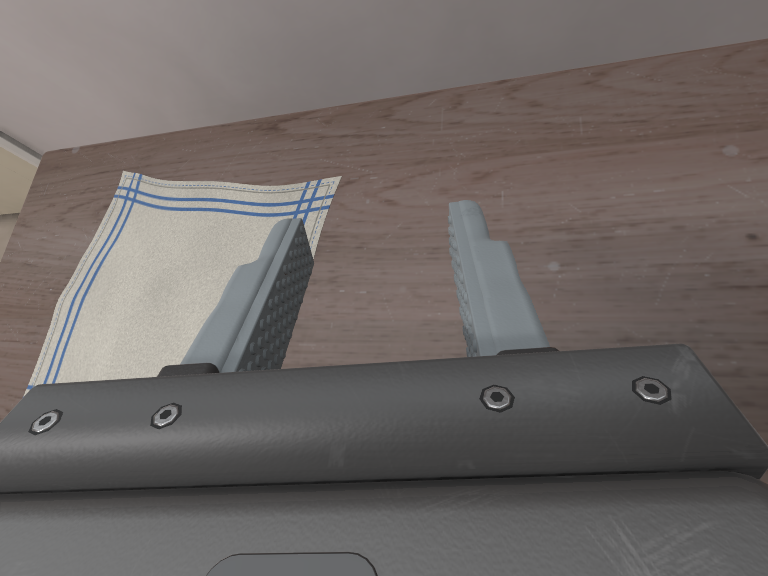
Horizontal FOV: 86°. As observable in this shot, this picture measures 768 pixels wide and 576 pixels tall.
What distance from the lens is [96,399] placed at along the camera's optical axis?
0.228ft

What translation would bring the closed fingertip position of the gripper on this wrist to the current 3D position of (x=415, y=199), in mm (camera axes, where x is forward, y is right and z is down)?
(198, 29, -55)

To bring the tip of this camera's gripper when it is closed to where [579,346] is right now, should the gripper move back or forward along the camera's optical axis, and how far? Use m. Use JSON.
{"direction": "forward", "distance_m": 0.125}

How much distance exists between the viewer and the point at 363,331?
1.063 feet

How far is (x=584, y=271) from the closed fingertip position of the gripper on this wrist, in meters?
0.200

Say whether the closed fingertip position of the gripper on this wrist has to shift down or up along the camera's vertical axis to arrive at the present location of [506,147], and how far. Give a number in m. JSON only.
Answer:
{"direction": "up", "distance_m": 0.096}

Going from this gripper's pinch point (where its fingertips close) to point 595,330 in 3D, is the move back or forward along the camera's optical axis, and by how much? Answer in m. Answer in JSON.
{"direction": "forward", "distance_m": 0.126}

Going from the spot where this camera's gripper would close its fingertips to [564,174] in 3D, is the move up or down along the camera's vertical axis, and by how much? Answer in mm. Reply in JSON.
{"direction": "up", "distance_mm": 68}

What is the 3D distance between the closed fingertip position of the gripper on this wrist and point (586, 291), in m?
0.197

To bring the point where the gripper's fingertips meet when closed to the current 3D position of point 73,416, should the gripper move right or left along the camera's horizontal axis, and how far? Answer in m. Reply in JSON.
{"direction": "left", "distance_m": 0.048}

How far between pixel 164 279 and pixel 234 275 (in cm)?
32.4

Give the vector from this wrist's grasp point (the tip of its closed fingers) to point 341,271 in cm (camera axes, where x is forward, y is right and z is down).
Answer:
(19.6, -3.3, 0.6)

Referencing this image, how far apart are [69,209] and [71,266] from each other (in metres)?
0.079

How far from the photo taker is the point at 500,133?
347 millimetres

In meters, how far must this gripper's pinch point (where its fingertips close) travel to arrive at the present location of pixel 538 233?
0.198

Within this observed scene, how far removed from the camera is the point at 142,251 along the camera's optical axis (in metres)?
0.419

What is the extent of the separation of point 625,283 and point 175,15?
0.699 m

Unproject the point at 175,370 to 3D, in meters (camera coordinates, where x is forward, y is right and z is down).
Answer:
(0.086, -0.043, 0.017)

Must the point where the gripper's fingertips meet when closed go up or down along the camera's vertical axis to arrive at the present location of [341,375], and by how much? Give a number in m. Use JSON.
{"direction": "down", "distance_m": 0.034}

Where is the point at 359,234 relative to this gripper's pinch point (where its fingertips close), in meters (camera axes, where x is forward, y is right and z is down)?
(0.202, -0.019, -0.026)
